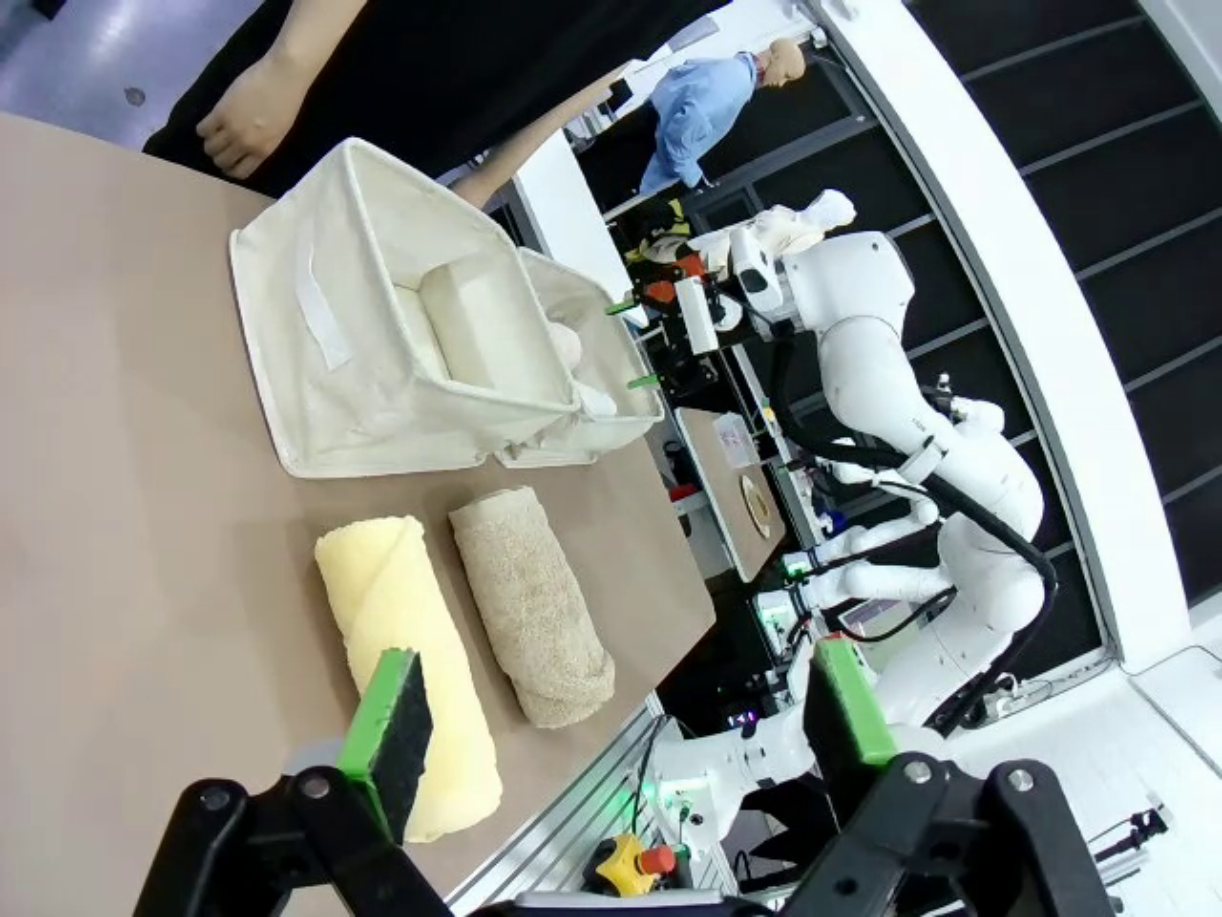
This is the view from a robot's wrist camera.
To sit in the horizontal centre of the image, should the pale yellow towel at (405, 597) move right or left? right
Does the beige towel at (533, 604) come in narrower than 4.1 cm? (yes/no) no
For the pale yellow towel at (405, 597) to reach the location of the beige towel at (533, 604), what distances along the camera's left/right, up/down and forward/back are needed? right: 6.6 cm, then down: 3.1 cm, then forward: 14.4 cm
